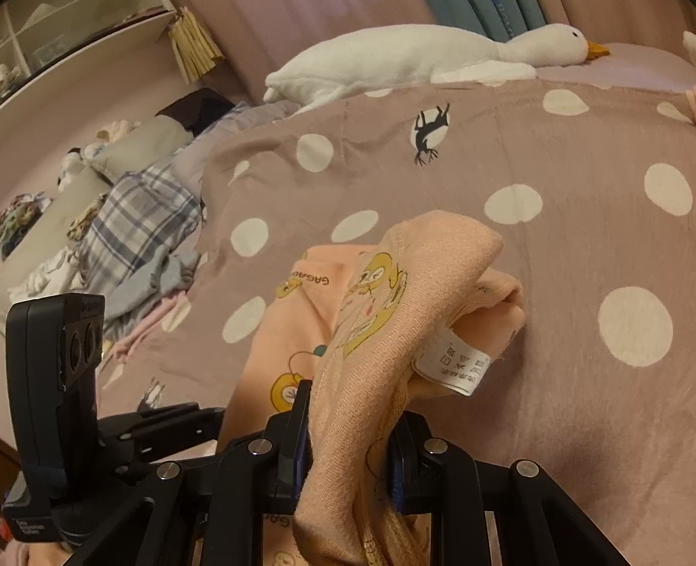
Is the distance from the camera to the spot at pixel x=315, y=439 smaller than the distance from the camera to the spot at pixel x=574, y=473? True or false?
true

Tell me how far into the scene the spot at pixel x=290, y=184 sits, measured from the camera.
50.1 cm

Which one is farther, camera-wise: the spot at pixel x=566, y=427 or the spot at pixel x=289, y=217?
the spot at pixel x=289, y=217

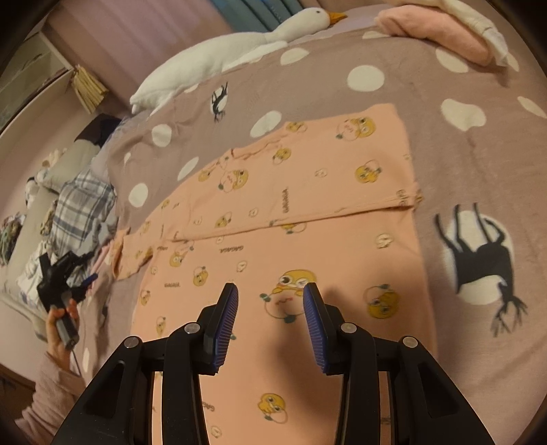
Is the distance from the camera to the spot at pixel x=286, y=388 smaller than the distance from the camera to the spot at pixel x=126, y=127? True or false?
true

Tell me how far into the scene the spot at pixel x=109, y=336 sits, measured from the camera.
28.8 cm

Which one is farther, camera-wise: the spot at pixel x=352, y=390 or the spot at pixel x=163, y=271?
the spot at pixel x=163, y=271

